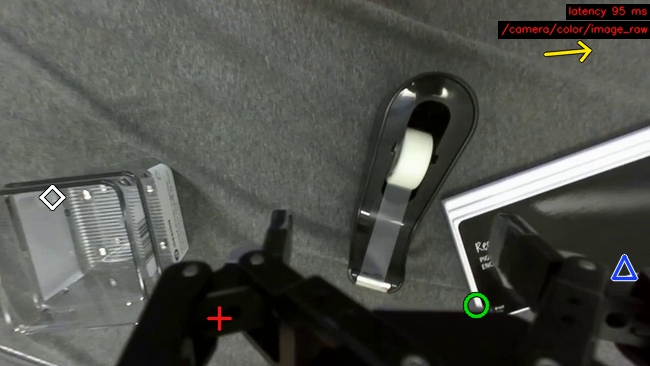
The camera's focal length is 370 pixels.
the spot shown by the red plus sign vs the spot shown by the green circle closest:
spot shown by the red plus sign
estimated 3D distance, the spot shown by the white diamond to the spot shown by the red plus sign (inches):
10.4
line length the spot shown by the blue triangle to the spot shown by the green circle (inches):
5.2
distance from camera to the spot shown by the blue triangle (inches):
13.1
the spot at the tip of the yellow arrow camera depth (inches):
11.7
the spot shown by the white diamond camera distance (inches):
11.7
